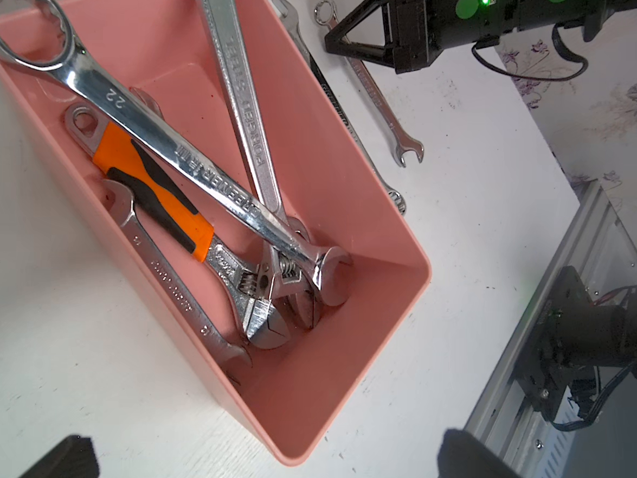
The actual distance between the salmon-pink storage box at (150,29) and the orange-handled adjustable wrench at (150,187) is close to 9.4 centimetres.
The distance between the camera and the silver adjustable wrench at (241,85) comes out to 22.7 centimetres.
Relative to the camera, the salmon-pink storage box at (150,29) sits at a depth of 22.3 centimetres.
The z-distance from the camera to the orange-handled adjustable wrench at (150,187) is 22.7 centimetres.
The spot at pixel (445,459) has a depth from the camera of 9.9 centimetres.
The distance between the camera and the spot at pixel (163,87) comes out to 26.0 centimetres.
